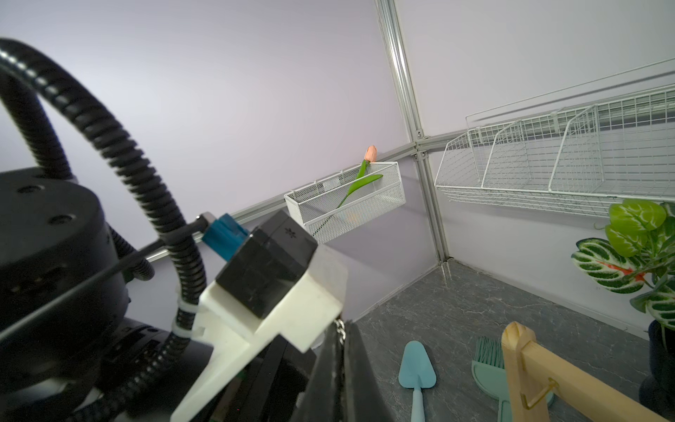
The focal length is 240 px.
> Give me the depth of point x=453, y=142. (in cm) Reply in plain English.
The depth is 65.5 cm.
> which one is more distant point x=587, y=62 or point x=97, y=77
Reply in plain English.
Point x=97, y=77 sits farther back.
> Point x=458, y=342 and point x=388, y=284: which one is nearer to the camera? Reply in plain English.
Point x=458, y=342 sits closer.
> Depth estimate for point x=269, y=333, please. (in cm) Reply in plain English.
Its depth is about 9.3 cm.
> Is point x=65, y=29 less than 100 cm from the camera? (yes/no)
yes
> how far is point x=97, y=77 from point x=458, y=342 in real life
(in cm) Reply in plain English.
It's about 90.2 cm.
